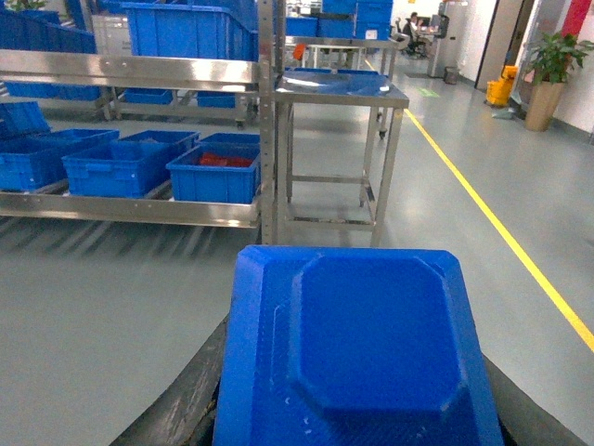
Question: So how far is the end crate near [214, 172] from point [157, 163]?
Answer: approx. 426 mm

Question: How far away does the end crate near [214, 172] sit from the point where this was shot?
Answer: approx. 1508 mm

Question: How far does point [21, 21] lie from the point of view of this shot?
Answer: approx. 1503 mm

